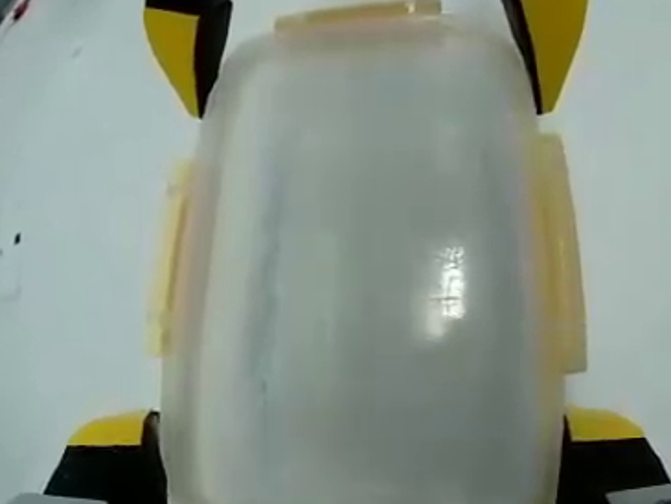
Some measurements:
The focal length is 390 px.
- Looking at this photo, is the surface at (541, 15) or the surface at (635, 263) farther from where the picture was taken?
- the surface at (635, 263)
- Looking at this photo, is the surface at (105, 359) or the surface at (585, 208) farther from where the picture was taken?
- the surface at (105, 359)
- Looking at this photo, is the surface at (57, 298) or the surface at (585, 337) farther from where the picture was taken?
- the surface at (57, 298)
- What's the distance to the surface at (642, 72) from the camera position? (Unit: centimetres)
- about 16 centimetres
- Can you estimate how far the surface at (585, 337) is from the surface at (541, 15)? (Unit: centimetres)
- about 13 centimetres
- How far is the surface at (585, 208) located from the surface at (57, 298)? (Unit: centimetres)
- about 32 centimetres
